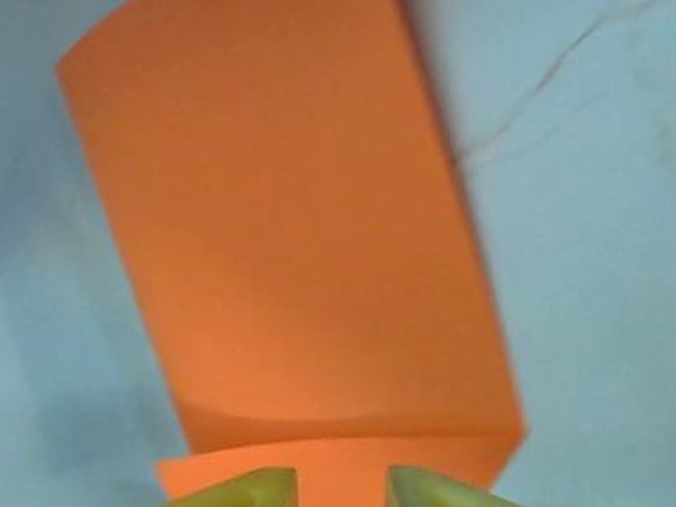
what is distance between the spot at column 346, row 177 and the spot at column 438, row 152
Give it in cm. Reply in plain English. Going straight from the spot at column 346, row 177 to the spot at column 438, row 152 covers 2.1 centimetres.
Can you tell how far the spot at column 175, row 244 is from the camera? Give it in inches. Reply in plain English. The spot at column 175, row 244 sits 6.6 inches from the camera.
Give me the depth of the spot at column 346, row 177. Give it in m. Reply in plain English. The spot at column 346, row 177 is at a depth of 0.134 metres.
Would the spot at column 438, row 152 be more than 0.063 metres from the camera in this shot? yes
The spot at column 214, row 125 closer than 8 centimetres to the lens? no
